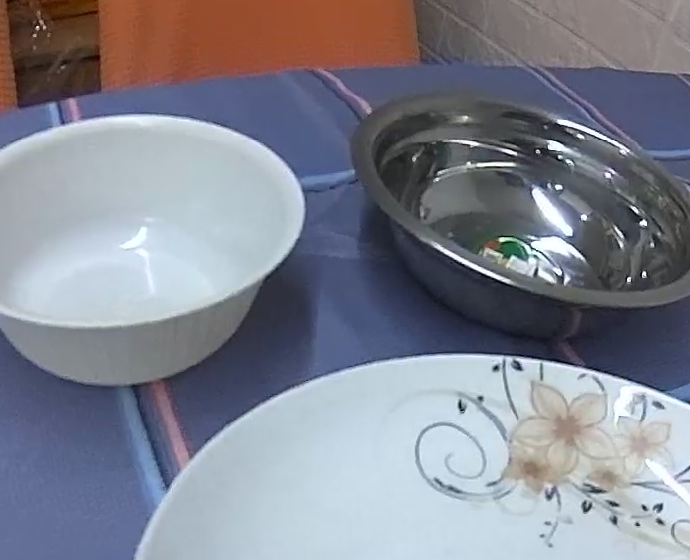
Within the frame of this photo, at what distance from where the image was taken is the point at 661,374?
0.839ft

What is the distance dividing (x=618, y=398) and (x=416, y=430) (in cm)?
5.9

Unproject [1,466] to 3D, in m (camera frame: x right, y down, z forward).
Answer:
(-0.098, 0.049, 0.189)

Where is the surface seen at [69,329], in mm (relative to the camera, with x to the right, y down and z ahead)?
(-68, 10, 174)

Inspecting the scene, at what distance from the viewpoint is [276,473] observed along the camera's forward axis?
0.513 feet

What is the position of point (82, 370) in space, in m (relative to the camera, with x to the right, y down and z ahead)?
(-0.074, 0.024, 0.199)

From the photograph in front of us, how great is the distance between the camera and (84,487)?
0.615ft

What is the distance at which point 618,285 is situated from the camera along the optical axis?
26.9cm

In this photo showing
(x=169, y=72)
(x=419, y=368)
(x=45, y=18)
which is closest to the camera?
(x=419, y=368)

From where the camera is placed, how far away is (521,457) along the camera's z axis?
18.4 cm

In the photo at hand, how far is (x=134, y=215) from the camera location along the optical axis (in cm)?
25.7

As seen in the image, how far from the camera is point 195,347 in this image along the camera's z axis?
0.683ft

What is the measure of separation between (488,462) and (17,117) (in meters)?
0.287

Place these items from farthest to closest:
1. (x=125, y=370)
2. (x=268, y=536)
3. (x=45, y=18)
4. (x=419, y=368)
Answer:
(x=45, y=18), (x=125, y=370), (x=419, y=368), (x=268, y=536)

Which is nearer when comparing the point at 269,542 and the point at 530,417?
the point at 269,542

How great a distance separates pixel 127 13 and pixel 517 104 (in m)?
0.543

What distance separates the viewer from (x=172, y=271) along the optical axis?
25.2 centimetres

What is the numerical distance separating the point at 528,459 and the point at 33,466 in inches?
5.36

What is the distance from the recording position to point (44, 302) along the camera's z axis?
0.233 meters

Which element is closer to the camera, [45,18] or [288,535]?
[288,535]

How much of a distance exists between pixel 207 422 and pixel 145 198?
90mm

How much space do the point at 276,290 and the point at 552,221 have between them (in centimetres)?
11.7

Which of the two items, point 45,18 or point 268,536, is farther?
point 45,18
